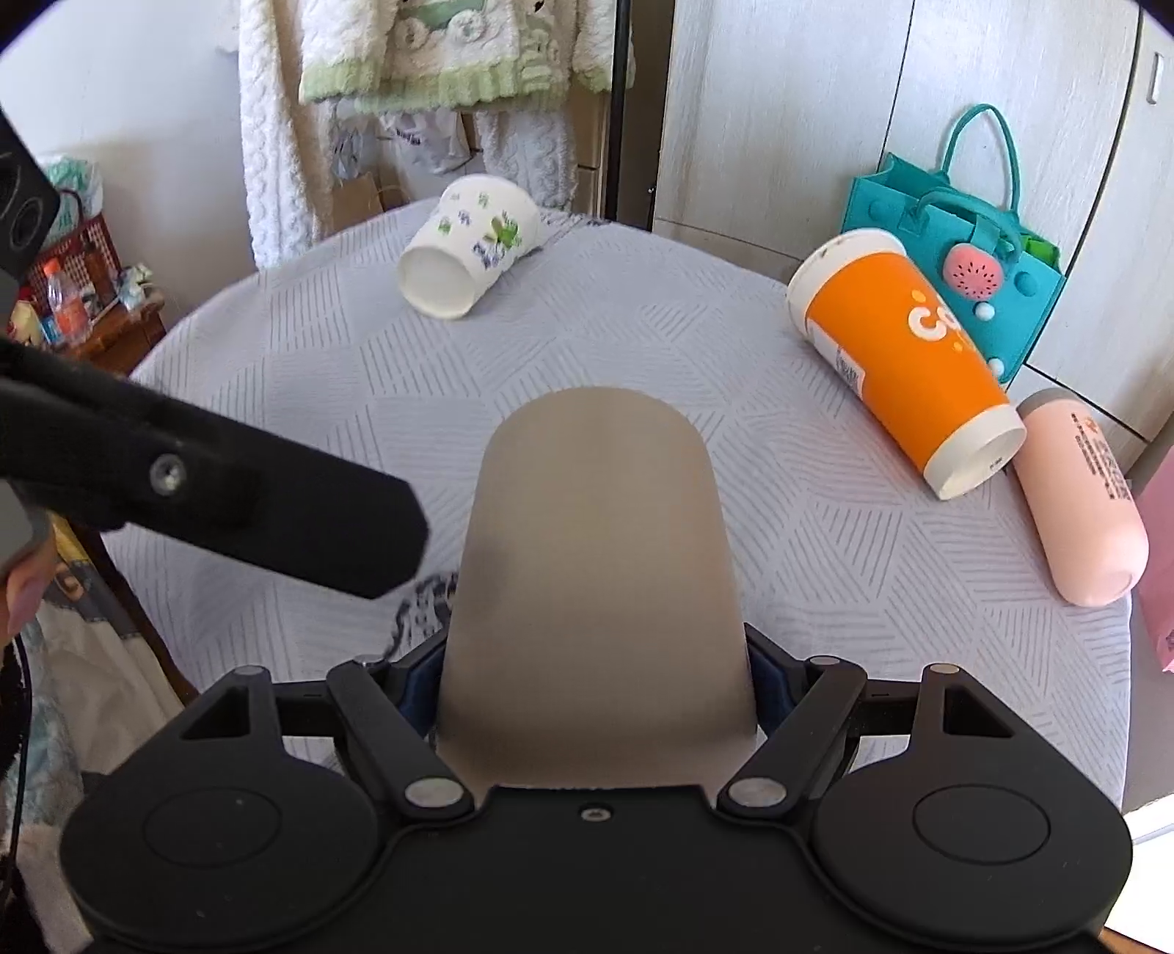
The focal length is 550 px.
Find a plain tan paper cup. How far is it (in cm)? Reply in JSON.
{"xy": [594, 573], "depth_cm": 10.2}
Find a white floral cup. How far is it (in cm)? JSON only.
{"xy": [469, 253], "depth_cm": 26.5}
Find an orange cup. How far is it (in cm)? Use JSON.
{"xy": [910, 360], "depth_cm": 21.5}
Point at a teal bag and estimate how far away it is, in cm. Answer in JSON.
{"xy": [962, 243], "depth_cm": 47.6}
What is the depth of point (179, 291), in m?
0.986
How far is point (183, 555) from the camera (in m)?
0.183
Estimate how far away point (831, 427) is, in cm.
25.5
